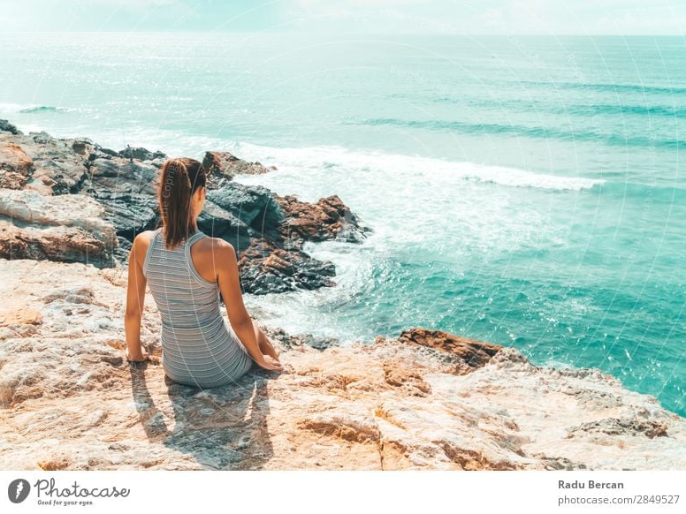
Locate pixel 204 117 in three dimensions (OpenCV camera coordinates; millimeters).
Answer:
(-7818, -7918, 30794)

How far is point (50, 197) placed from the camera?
662cm

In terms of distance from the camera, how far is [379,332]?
1012 centimetres

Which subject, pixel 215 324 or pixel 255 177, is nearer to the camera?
pixel 215 324

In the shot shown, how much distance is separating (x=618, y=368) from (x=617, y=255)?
532cm

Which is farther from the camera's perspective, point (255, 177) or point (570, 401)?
point (255, 177)

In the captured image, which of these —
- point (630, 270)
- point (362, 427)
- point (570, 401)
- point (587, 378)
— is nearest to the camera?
point (362, 427)

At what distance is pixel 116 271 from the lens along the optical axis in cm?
581

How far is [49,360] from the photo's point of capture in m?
3.35

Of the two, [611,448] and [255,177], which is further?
[255,177]

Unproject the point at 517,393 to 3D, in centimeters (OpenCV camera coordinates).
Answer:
(159, 124, 495)

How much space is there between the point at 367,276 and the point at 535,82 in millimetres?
33209

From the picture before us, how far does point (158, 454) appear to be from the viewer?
9.23 ft

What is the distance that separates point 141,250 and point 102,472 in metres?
1.22

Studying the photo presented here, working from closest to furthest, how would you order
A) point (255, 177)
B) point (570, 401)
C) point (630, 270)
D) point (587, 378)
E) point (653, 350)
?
1. point (570, 401)
2. point (587, 378)
3. point (653, 350)
4. point (630, 270)
5. point (255, 177)

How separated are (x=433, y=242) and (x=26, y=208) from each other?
997 cm

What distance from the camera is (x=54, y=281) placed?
4699mm

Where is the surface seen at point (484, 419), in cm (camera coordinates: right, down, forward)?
(98, 113, 377)

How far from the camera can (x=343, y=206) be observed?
15.4 metres

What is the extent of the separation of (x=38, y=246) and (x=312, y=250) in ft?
27.0

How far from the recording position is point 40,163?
9454mm

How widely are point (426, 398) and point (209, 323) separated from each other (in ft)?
5.24

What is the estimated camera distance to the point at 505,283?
1197 cm
